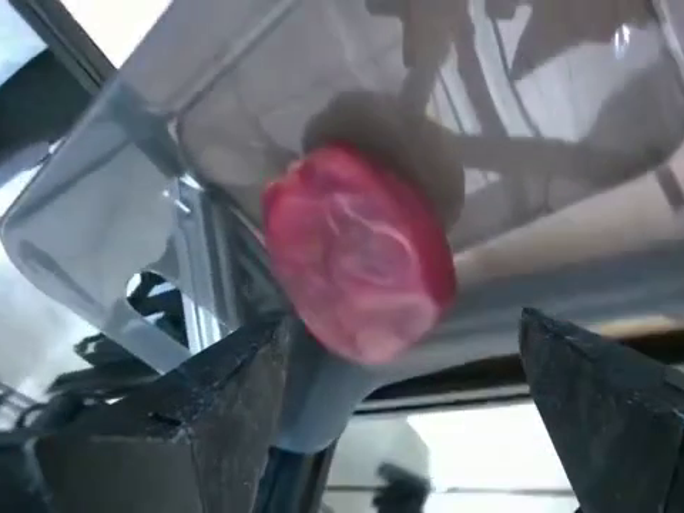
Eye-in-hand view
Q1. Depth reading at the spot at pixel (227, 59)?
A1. about 177 millimetres

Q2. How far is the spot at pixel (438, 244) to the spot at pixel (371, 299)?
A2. about 32 millimetres

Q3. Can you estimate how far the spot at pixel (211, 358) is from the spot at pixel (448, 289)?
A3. about 111 millimetres

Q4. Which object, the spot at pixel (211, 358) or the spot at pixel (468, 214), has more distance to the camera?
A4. the spot at pixel (468, 214)

